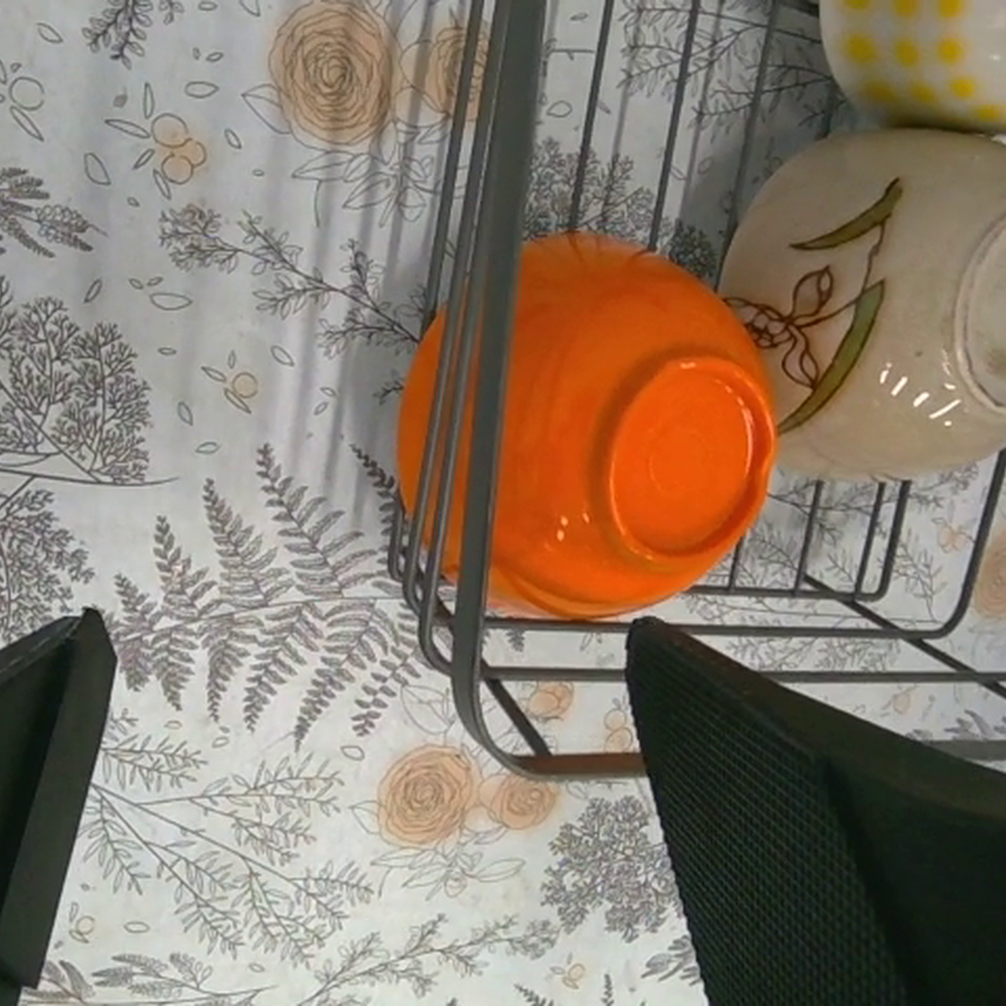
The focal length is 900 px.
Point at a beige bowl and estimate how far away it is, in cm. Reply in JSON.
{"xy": [916, 267], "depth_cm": 24.6}
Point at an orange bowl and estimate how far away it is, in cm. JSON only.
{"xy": [640, 441], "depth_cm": 22.6}
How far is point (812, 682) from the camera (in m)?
0.377
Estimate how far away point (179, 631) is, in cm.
27.7
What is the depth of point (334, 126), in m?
0.260
